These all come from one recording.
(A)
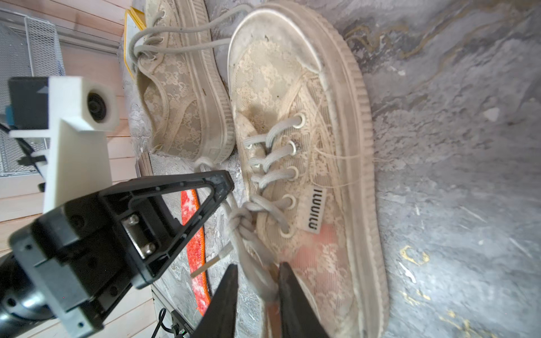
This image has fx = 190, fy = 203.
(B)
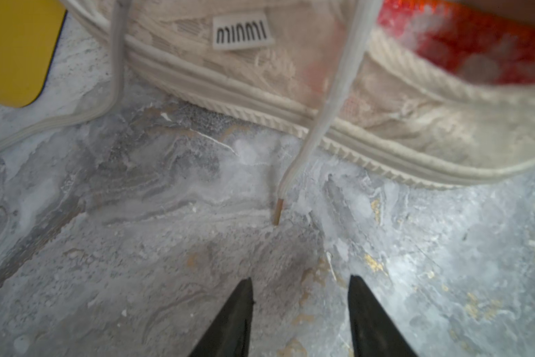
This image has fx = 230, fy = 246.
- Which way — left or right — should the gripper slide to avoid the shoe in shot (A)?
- right
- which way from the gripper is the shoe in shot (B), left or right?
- right
